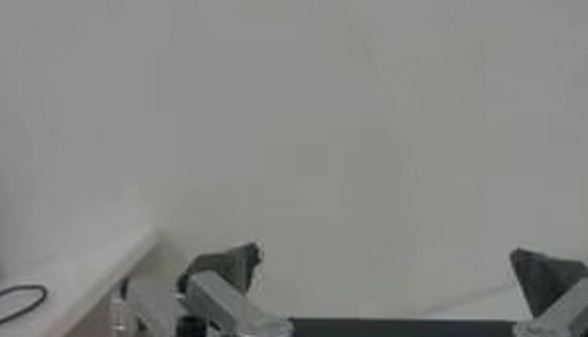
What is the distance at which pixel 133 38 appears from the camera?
2.474 feet

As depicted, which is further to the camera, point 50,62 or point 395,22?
point 50,62

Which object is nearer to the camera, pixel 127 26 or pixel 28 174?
pixel 127 26

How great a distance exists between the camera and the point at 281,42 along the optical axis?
2.360 feet

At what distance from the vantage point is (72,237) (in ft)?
2.737

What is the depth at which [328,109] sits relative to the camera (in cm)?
72.8

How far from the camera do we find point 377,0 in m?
0.684

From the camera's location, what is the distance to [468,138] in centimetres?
70.3

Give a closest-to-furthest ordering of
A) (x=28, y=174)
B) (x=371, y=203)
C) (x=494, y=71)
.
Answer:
1. (x=494, y=71)
2. (x=371, y=203)
3. (x=28, y=174)

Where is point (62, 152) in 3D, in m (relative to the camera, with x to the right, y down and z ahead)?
(-0.274, -0.021, 0.809)

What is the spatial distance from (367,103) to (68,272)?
37.7 centimetres

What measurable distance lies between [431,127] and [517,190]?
0.119 meters

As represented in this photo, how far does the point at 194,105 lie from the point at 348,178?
19.6cm

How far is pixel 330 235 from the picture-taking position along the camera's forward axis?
2.516 feet

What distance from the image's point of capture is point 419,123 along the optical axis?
2.330 ft

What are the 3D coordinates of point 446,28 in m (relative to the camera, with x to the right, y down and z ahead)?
(0.165, -0.150, 0.676)

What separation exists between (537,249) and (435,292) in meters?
0.128

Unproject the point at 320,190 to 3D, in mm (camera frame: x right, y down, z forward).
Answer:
(33, 24, 755)

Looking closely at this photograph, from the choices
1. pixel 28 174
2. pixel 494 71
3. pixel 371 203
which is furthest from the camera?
pixel 28 174

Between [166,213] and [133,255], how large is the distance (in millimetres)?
72

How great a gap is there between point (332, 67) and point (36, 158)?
1.240 feet

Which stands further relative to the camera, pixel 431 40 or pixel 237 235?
pixel 237 235

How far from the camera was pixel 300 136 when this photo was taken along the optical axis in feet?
2.439
